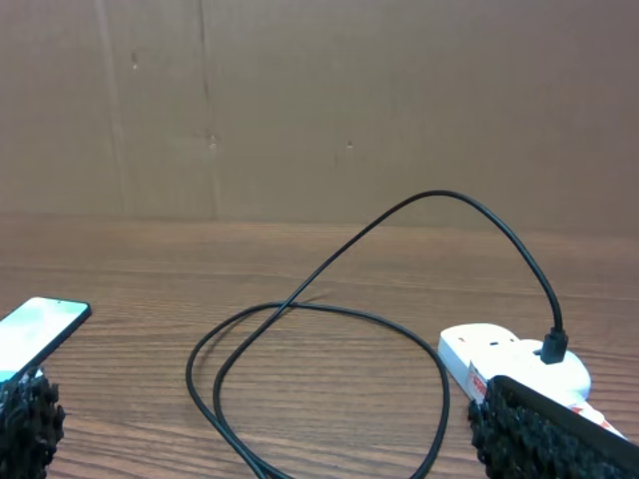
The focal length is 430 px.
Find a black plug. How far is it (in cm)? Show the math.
Position in the image: (554, 345)
Endpoints: (549, 363), (560, 330)
Apparent span = √((560 - 549)² + (363 - 330)²) = 35 px
Physical span ≈ 2.3 cm
Depth = focal length · physical span / apparent span = 430 · 2.3 / 35 = 28.3 cm
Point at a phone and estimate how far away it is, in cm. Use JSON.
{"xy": [13, 346], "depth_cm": 38.6}
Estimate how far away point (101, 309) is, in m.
0.452
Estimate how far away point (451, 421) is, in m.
0.312
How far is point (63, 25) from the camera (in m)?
0.579
